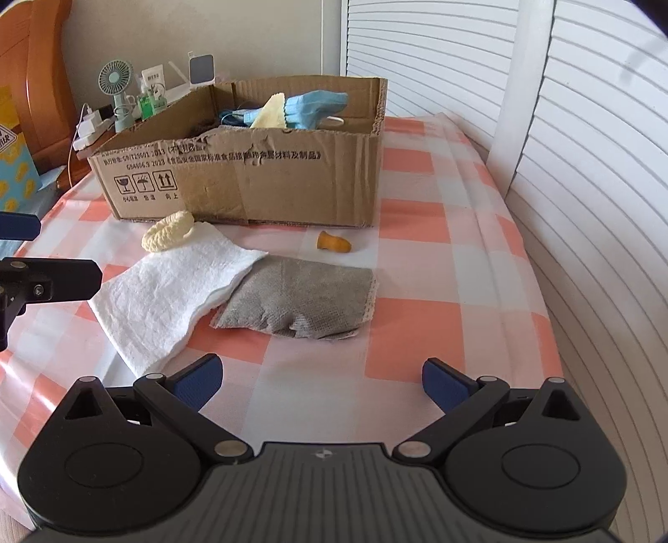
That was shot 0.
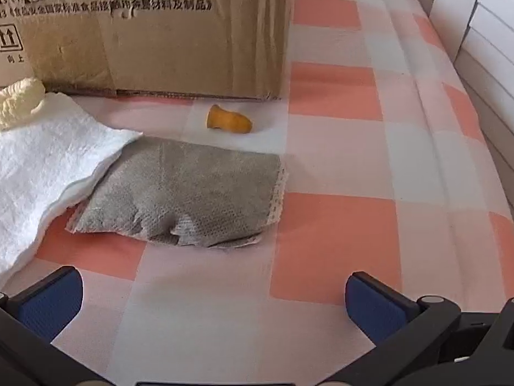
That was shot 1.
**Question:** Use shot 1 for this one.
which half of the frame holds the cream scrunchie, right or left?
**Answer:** left

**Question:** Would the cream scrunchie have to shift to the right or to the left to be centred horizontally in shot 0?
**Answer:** right

